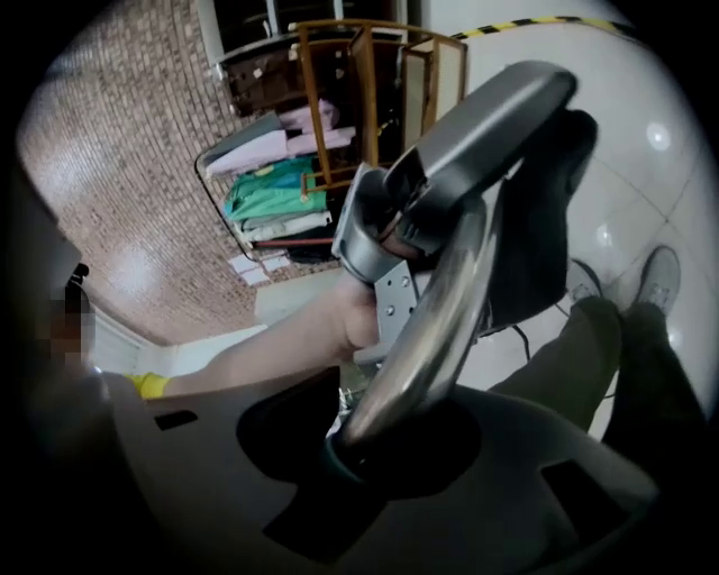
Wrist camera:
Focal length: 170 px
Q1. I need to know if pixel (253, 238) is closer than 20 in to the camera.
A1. no

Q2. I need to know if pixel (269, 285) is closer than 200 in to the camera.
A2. yes

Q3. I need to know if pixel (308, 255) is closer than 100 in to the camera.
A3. yes

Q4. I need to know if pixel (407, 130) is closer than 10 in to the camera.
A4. no

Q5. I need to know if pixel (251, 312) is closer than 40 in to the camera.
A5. no

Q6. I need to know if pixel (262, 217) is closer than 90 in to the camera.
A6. yes

